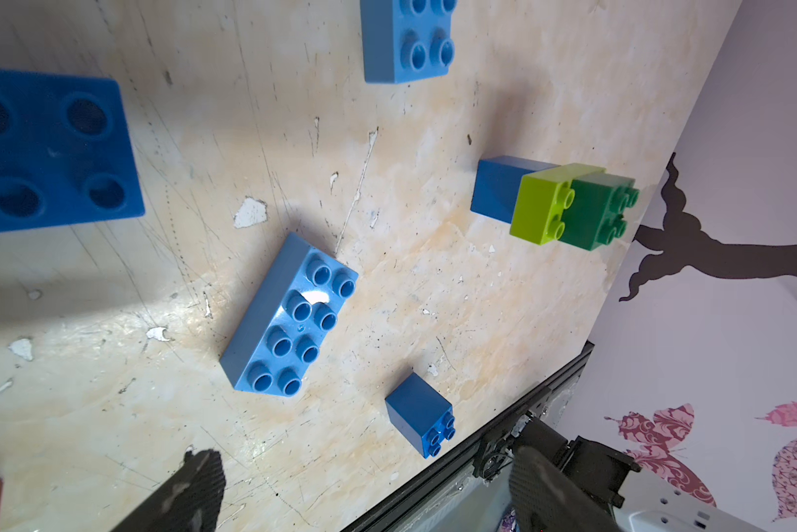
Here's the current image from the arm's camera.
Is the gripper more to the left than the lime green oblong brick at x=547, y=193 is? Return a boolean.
true

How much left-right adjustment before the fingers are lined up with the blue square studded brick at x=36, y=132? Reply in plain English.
Measured left/right from the fingertips, the blue square studded brick at x=36, y=132 sits 0.07 m to the left.

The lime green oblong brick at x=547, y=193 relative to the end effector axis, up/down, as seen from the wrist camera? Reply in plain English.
For the arm to point straight at the lime green oblong brick at x=547, y=193, its up/down shift in the gripper's own frame is 0.05 m up.

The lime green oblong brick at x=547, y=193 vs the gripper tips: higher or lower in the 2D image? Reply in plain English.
The lime green oblong brick at x=547, y=193 is higher in the 2D image.

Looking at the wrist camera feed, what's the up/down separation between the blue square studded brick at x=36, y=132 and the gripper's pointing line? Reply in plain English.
In gripper coordinates, the vertical delta from the gripper's pointing axis to the blue square studded brick at x=36, y=132 is 0.08 m up.

